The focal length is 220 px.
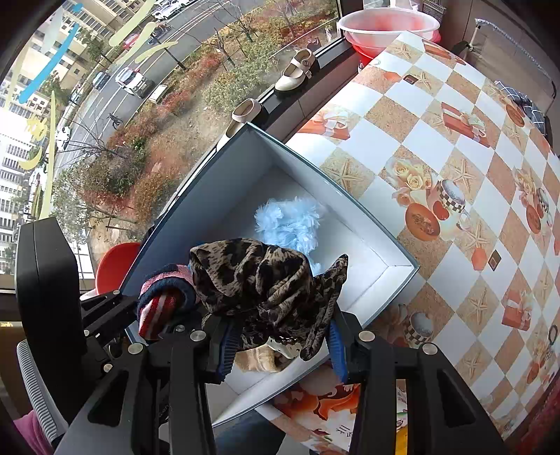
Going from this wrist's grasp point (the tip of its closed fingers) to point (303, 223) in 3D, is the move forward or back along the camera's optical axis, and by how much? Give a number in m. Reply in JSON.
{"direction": "forward", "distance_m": 0.094}

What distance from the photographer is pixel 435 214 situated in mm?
221

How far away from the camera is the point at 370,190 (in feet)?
0.82

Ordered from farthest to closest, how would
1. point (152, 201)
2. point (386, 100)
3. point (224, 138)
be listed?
point (152, 201)
point (224, 138)
point (386, 100)

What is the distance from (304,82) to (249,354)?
880mm

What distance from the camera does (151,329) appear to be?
0.411ft

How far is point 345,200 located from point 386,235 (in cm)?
4.6

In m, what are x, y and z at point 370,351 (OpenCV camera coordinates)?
(0.032, 0.040, 0.066)

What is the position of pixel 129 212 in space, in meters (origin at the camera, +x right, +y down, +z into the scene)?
(-1.286, -0.222, 1.475)

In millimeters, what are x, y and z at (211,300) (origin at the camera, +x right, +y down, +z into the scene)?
(-32, 27, 91)

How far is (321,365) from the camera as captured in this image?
0.18 meters

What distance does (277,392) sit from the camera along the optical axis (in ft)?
0.51

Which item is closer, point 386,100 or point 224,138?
point 386,100

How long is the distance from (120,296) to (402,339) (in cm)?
30.7

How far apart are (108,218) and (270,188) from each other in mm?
2094

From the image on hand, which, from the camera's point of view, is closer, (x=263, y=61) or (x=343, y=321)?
(x=343, y=321)

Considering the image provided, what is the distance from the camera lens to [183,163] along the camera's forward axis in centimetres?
137.1

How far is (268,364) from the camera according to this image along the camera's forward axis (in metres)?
0.21

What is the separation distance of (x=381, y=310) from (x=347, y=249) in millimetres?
109

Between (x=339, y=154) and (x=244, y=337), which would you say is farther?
(x=339, y=154)

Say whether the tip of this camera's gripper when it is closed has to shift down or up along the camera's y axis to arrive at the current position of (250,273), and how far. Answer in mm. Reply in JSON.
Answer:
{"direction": "up", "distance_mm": 22}

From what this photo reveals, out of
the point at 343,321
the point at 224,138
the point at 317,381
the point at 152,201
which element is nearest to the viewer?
the point at 343,321

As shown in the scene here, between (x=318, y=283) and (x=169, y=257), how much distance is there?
0.741 feet

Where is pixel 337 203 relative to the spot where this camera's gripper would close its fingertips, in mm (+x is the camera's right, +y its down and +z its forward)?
(54, -72, 79)

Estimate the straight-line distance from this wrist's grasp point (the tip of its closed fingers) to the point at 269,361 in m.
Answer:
0.13

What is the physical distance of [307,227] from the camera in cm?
22.3

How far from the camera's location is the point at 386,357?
0.06 metres
